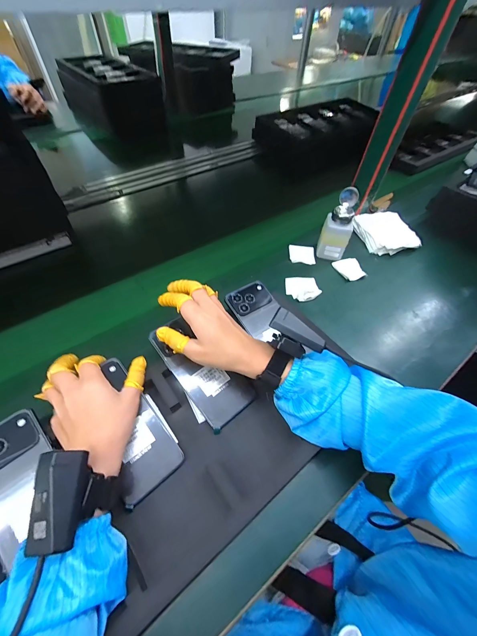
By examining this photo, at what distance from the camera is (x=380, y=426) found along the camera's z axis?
11.07 inches

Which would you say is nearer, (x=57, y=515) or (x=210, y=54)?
(x=57, y=515)

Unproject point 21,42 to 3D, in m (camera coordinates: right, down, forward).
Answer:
(-1.300, -1.649, 1.592)

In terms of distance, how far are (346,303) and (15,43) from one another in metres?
2.439

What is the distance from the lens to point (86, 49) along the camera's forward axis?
5.400 ft

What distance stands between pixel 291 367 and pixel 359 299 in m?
0.273

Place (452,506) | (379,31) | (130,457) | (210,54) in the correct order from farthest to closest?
(379,31)
(210,54)
(130,457)
(452,506)

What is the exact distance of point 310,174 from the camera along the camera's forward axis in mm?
880

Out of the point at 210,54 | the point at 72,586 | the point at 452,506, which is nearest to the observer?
the point at 72,586

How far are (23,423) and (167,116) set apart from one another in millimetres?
1175

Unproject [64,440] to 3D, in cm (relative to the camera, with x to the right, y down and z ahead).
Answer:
(-18.3, 13.0, 28.1)

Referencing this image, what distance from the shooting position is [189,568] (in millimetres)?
261

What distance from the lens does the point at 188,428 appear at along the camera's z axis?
1.136ft

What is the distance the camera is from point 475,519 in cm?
21.6

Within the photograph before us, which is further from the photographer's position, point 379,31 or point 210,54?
point 379,31

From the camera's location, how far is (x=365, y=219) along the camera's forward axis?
2.040 ft

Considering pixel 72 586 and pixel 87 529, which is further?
pixel 87 529

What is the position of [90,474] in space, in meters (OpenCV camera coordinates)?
(-0.130, 0.138, 0.234)

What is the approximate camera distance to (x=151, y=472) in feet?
1.009

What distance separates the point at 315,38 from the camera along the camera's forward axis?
1.921 m

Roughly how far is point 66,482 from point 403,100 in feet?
2.277

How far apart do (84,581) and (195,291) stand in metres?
0.286

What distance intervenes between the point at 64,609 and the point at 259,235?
2.449ft
